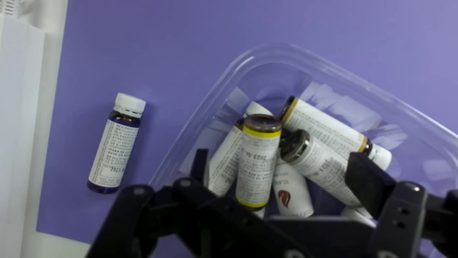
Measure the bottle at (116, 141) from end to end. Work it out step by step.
True size ≈ 7.8 cm
Opposite edges: (100, 192), (132, 96)
Size in the image = √((132 - 100)² + (192 - 96)²) = 101 px
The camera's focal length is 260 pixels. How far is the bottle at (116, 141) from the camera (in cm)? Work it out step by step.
Depth = focal length · true size / size in the image = 260 · 7.8 / 101 = 20.1 cm
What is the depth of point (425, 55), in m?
0.191
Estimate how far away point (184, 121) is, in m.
0.216
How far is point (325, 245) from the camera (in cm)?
8.4
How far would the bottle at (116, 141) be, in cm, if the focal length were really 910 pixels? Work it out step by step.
Depth = focal length · true size / size in the image = 910 · 7.8 / 101 = 70.3 cm
